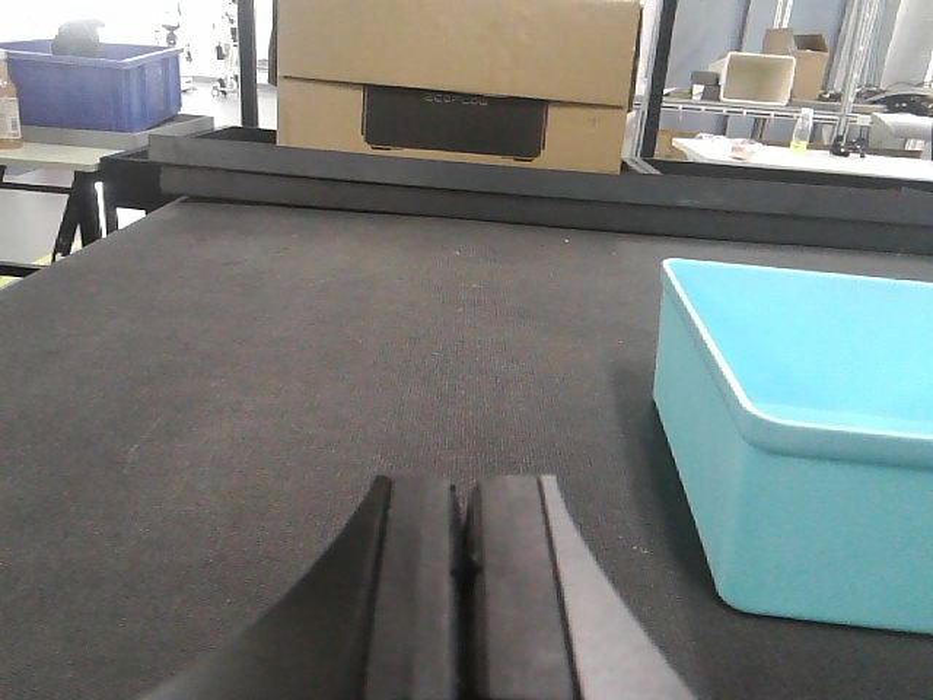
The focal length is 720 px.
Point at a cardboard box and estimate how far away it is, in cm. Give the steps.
Pixel: (477, 80)
Edges: (280, 86), (631, 86)
Size in pixels = 631 - 280 = 351 px
Real size ~ 46.5 cm
Distance = focal length * real size / size in pixels = 720 * 46.5 / 351 = 95.4 cm
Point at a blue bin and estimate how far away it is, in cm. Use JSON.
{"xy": [795, 375], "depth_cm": 51.8}
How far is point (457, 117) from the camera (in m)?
0.984
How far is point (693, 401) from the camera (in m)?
0.391
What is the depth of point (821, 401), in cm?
52.0
